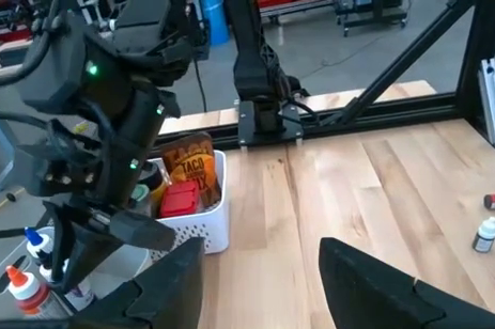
> How far would the fingers have to move in a straight line to touch the white slotted bin near column 206, row 224? [cm] Return JSON.
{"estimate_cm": 34.1}
